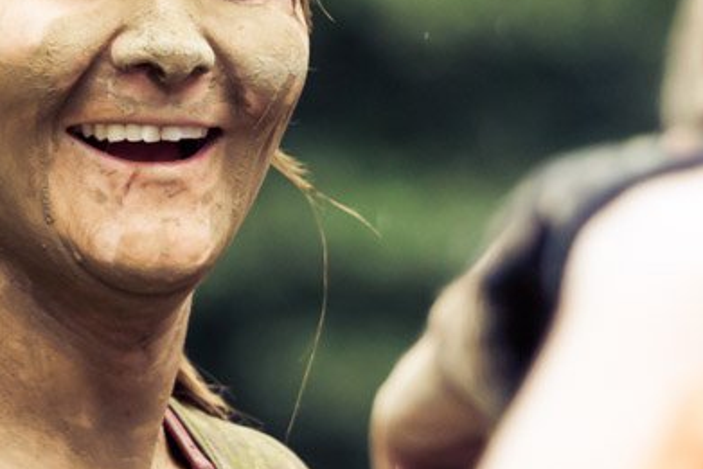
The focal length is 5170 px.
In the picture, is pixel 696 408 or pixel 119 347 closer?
pixel 696 408

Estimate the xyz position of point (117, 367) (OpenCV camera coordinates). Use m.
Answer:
(-0.24, 0.14, 5.37)

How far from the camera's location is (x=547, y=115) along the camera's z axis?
72.7ft

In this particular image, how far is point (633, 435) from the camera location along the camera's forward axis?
263 centimetres

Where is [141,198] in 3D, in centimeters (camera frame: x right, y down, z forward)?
(-21, -4, 519)

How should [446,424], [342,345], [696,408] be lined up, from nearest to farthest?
[696,408] < [446,424] < [342,345]

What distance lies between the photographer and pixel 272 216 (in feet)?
67.1

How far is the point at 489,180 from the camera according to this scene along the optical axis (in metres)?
21.7

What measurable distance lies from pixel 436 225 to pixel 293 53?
15.7 meters

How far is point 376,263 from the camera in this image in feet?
69.0

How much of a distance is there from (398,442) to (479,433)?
0.55 feet

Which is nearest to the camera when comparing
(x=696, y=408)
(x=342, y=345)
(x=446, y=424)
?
(x=696, y=408)

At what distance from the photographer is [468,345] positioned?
289 centimetres

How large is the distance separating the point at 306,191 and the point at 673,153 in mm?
3131

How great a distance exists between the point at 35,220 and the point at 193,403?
1.06m

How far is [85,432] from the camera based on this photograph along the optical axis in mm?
5350

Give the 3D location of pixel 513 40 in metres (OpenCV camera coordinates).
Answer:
(0.68, -0.82, 21.75)

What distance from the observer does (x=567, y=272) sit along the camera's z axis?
8.80 ft

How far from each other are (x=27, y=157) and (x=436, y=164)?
16.5 metres

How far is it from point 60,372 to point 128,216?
0.22 meters

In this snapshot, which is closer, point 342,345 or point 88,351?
point 88,351

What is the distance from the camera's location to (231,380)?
20684 mm

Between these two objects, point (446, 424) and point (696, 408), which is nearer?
point (696, 408)
